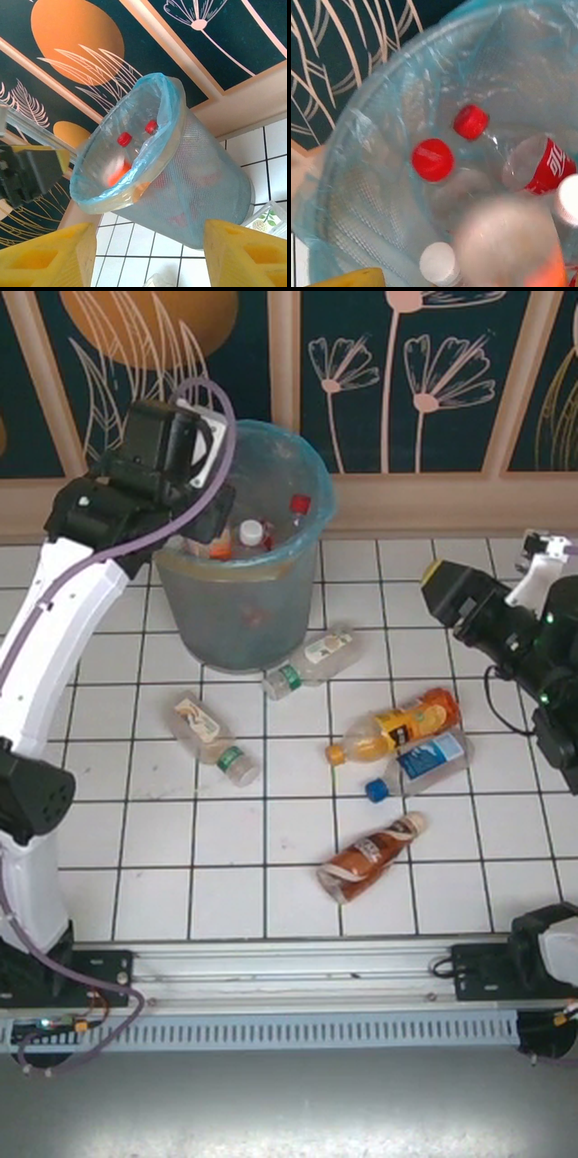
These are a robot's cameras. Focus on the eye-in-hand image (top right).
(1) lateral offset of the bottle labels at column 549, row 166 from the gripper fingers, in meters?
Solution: right: 0.068 m
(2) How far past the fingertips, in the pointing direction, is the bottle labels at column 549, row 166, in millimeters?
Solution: 210 mm
